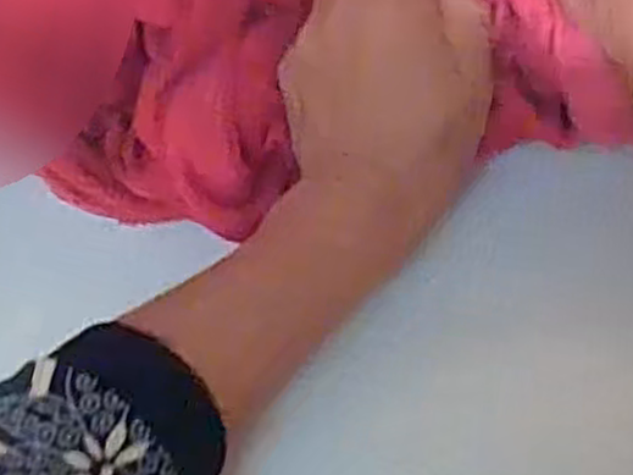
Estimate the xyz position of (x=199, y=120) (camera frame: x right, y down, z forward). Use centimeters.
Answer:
(-4.4, -4.5, 34.9)

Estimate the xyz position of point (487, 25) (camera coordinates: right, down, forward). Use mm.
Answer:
(63, -78, 324)

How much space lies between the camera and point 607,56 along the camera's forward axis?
30.1 centimetres

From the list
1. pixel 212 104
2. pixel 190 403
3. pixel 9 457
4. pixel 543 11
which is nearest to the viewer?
pixel 9 457

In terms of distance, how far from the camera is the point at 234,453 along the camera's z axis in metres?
0.301

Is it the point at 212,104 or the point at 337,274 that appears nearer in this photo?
the point at 337,274

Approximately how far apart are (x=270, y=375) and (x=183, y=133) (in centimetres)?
10.0

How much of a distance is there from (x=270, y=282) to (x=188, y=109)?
0.085 metres

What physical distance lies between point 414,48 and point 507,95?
0.044 metres

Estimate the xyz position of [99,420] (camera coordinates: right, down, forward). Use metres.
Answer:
(-0.058, 0.049, 0.260)

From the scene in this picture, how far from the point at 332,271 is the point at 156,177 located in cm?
8.7

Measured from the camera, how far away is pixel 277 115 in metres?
0.362

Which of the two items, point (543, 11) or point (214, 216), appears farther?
point (214, 216)

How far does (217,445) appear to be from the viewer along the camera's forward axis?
11.18 inches

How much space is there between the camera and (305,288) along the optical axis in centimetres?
30.9

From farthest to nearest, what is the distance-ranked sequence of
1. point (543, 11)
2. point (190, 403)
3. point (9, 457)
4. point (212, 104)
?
point (212, 104), point (543, 11), point (190, 403), point (9, 457)

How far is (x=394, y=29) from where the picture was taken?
316 millimetres

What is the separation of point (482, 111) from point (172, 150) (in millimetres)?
119

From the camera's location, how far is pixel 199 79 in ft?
1.141

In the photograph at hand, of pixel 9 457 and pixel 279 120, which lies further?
pixel 279 120

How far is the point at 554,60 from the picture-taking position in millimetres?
314

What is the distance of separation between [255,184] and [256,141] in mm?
17

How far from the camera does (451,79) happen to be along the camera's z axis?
0.317 m
